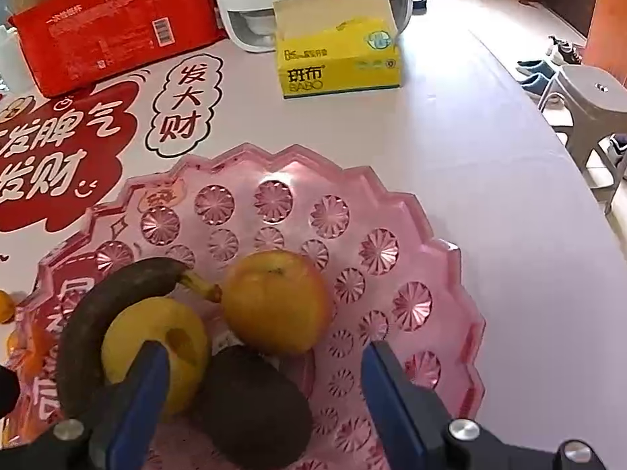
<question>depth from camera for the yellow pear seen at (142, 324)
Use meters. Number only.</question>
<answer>0.219</answer>
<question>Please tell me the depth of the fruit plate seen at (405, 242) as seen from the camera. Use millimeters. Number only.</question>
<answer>238</answer>
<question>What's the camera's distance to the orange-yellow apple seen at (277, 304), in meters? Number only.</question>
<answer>0.218</answer>
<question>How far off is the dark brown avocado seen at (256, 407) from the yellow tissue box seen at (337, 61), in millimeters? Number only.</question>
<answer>346</answer>
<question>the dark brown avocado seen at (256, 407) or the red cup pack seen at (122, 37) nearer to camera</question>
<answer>dark brown avocado</answer>
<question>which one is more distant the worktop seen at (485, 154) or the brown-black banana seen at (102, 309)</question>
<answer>worktop</answer>
